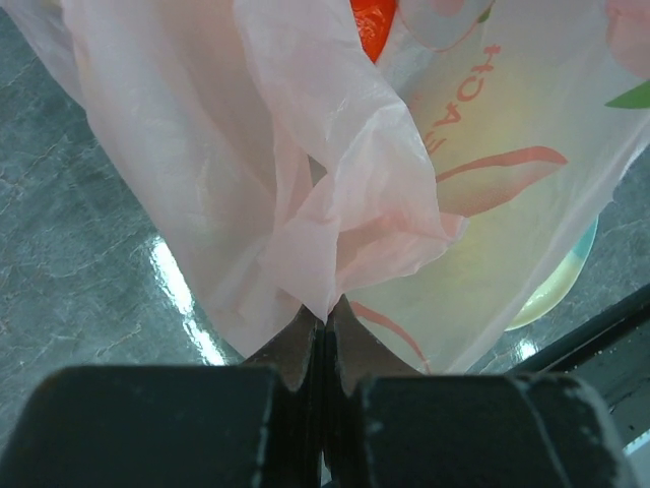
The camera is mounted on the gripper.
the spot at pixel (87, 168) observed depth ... 26.1 cm
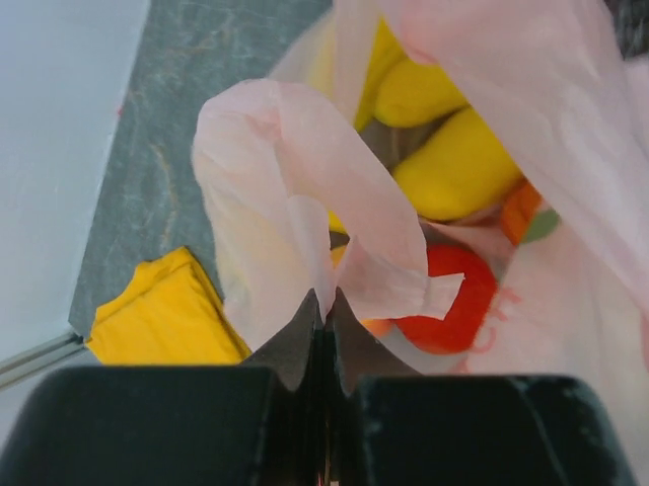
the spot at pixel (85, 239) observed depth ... 53.6 cm
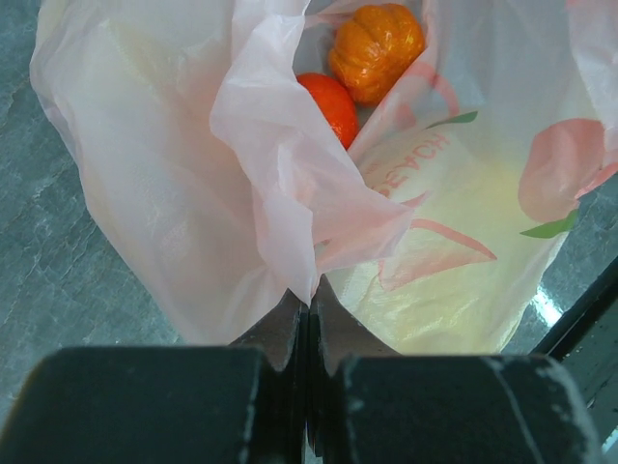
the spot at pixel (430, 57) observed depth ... 29.3 cm
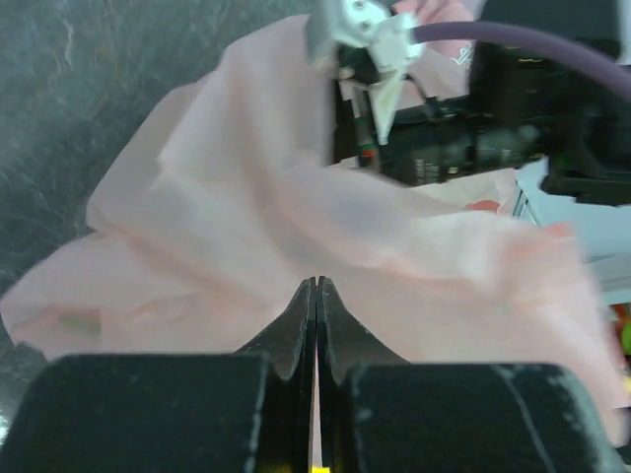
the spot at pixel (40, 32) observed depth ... 33.2 cm
